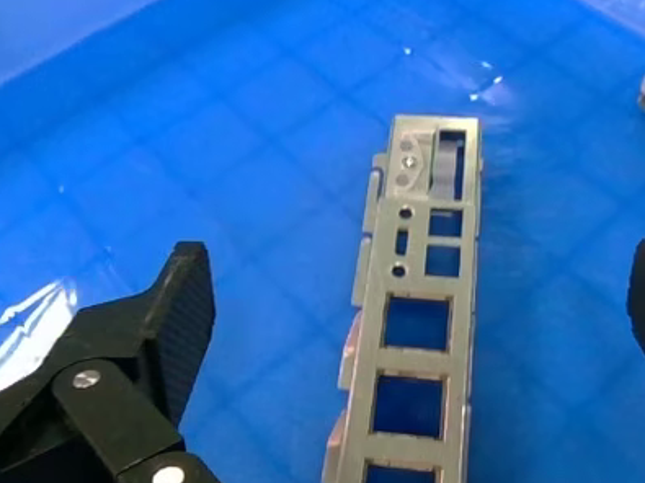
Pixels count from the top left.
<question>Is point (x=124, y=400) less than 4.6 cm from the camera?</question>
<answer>No</answer>
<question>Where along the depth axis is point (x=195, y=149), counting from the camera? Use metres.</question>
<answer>0.251 m</answer>
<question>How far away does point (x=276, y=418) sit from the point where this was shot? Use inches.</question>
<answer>7.5 in</answer>
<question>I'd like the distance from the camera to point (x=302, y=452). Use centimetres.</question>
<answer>18.5 cm</answer>
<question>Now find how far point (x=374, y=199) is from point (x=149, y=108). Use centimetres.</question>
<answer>10.7 cm</answer>
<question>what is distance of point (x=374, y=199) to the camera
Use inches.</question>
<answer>7.9 in</answer>
